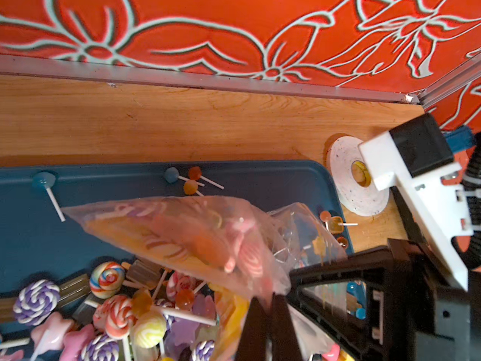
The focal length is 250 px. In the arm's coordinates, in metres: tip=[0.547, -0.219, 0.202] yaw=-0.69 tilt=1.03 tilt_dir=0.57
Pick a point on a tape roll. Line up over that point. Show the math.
Tape roll: at (356, 180)
Spot straight below the gripper: (190, 308)
Offset right in the image ≈ 0.244 m
Offset up in the image ≈ 0.165 m
Image right, in the arm's axes = (cos(yaw), sin(yaw)) = (cos(-0.69), sin(-0.69)) = (0.771, -0.637)
Image up, in the arm's axes = (-sin(yaw), cos(yaw)) = (0.637, 0.771)
Move = offset right × image right + offset up × image up = 0.244 × (0.771, -0.637) + 0.165 × (0.637, 0.771) = (0.293, -0.028) m
Goal = tip + move = (0.547, -0.219) + (0.293, -0.028) = (0.840, -0.247) m
Distance to move = √(0.293² + (-0.028)²) = 0.294 m
Already lined up (within 0.02 m)? 0.294 ≥ 0.02, so no
